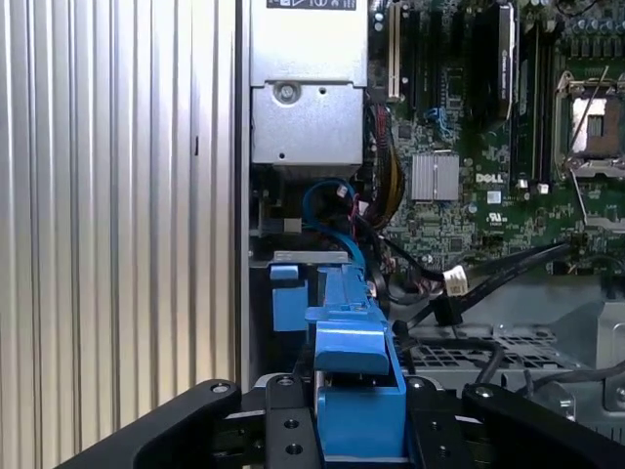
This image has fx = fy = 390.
What is the depth value of the point at (552, 26)? I need it in inches. Number only. 13.4
What is the depth value of the blue carrier at (356, 392)? I need it in inches. Number only. 4.2
What is the depth value of the point at (574, 349)? I need it in inches. Number only. 12.3
What is the depth value of the point at (384, 66)? I need it in inches. Number only. 13.9
What is the depth value of the point at (510, 182)? I need it in inches. Number only. 14.3
What is the depth value of the point at (572, 238)? I need it in inches. Number only. 14.4
